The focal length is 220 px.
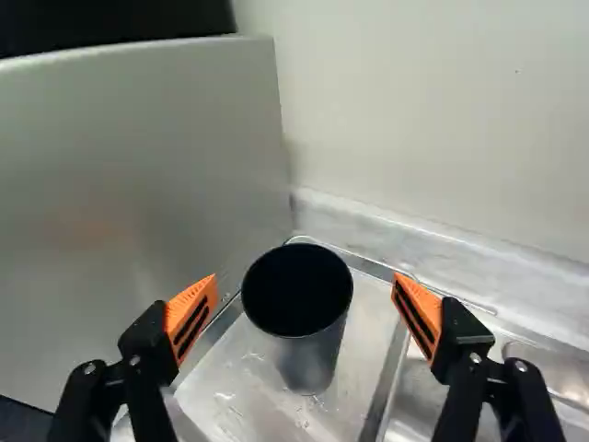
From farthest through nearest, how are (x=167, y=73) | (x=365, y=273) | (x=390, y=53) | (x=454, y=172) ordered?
(x=365, y=273) → (x=454, y=172) → (x=390, y=53) → (x=167, y=73)

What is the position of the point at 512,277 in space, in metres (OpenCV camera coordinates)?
(0.287, 0.066, 0.296)

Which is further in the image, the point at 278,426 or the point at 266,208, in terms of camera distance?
the point at 266,208

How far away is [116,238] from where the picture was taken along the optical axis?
0.549 feet

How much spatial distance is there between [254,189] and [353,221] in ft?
0.602

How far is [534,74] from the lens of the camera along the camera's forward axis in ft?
0.656

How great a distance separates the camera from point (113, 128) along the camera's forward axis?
0.479 ft

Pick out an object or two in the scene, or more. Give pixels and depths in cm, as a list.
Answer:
- metal tray (249, 396): 25.5 cm
- cup (308, 359): 17.1 cm

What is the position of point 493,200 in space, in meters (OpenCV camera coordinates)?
(0.246, -0.037, 0.280)

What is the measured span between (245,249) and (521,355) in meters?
0.384

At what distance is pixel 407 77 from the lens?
25.5 centimetres

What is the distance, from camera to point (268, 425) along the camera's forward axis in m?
0.235

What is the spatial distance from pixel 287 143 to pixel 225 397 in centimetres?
38.2

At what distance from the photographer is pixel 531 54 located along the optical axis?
0.194 metres

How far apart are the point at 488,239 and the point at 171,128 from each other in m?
0.398

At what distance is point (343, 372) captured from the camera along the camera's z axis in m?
0.274

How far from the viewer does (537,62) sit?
0.638 ft

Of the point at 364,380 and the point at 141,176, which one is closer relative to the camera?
the point at 141,176
